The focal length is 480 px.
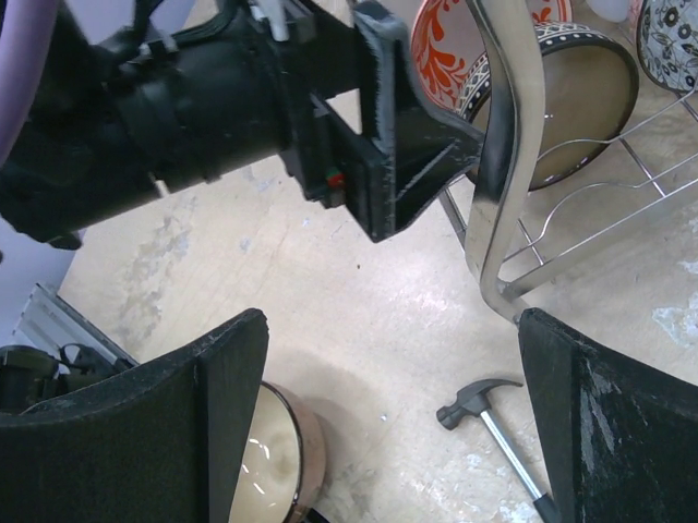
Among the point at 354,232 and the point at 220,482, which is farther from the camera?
the point at 354,232

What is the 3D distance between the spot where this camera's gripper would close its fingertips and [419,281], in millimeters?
255

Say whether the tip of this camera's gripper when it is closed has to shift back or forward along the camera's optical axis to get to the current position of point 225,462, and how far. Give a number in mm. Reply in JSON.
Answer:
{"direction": "back", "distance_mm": 33}

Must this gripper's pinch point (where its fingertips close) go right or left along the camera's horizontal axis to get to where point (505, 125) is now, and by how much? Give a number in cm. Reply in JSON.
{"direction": "right", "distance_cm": 3.1}

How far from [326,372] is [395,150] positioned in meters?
0.276

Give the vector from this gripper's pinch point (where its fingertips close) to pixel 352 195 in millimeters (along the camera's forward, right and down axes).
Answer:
(66, -12, -47)

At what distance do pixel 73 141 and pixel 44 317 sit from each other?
670mm

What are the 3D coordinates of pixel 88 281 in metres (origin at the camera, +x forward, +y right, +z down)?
(0.701, -0.362, 0.029)

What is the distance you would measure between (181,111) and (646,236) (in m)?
0.296

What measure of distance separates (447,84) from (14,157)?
28.4 centimetres

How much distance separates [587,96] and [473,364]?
20.3 centimetres

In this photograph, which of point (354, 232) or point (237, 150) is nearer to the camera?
point (237, 150)

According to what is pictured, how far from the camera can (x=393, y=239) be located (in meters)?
0.426

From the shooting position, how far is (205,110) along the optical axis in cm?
18.5

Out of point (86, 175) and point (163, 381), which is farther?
point (86, 175)

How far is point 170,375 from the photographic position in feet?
0.314

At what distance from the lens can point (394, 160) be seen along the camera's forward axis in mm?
183

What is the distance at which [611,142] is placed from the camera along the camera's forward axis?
0.322 metres

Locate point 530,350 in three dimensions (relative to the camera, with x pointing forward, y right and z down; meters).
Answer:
(0.134, 0.054, 0.026)

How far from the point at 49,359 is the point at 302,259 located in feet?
0.938

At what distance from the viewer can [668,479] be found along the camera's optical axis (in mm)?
64

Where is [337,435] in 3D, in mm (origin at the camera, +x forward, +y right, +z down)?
(404, -9, 148)

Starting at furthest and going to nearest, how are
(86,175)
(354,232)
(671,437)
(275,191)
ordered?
(275,191)
(354,232)
(86,175)
(671,437)

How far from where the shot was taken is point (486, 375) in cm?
34.5

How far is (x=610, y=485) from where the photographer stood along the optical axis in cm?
8.2

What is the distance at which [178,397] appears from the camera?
9.3cm

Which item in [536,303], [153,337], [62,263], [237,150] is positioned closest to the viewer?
[237,150]
